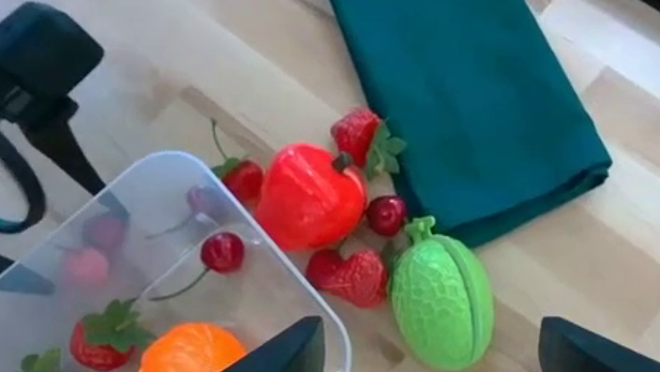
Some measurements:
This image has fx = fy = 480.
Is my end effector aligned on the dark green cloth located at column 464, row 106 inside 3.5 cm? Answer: nope
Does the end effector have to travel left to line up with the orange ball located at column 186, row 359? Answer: yep
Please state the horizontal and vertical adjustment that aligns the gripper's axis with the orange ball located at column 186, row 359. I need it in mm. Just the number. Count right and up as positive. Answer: (-114, -70)
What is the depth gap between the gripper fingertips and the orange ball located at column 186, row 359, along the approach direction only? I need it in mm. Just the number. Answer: 99
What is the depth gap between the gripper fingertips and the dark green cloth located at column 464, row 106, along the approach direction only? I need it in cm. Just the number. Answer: 20.9
